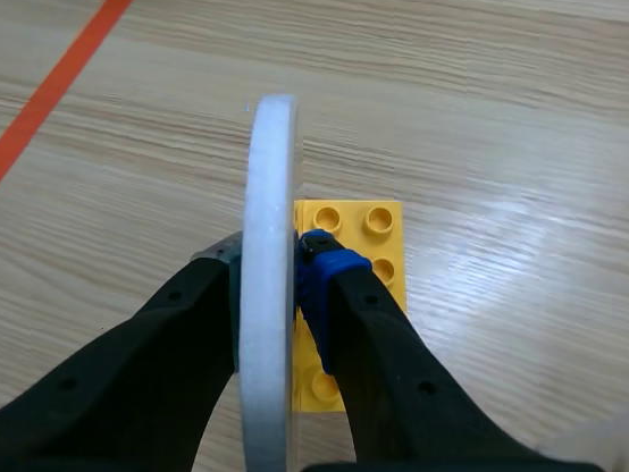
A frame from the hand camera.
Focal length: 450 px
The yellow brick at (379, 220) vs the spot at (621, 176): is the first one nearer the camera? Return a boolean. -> true
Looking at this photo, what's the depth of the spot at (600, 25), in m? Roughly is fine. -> The estimated depth of the spot at (600, 25) from the camera is 0.26 m.
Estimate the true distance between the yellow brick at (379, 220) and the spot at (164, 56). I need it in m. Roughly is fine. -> As the crow flies, the yellow brick at (379, 220) to the spot at (164, 56) is 0.21 m.
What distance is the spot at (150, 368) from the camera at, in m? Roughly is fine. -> The z-distance from the camera to the spot at (150, 368) is 0.07 m.
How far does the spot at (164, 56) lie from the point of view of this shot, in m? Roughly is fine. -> The spot at (164, 56) lies at roughly 0.28 m from the camera.
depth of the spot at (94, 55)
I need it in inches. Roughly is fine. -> The z-distance from the camera to the spot at (94, 55) is 11 in.
